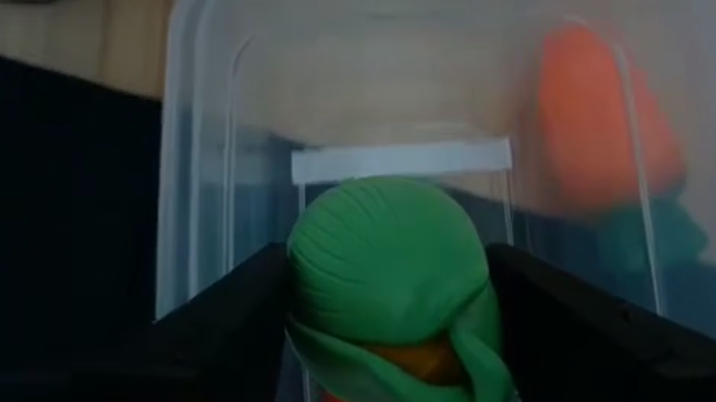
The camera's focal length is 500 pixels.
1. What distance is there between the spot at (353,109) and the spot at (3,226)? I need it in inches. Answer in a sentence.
The spot at (3,226) lies at a distance from the spot at (353,109) of about 5 inches.
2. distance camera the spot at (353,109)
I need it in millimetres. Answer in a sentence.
The spot at (353,109) lies at roughly 195 millimetres from the camera.
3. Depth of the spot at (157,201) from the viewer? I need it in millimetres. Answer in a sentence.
The spot at (157,201) lies at roughly 181 millimetres from the camera.
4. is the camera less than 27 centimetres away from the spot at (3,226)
Yep
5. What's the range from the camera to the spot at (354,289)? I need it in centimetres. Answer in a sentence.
The distance between the lens and the spot at (354,289) is 9 centimetres.
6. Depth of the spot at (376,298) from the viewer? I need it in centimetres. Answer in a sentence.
The spot at (376,298) has a depth from the camera of 9 centimetres.
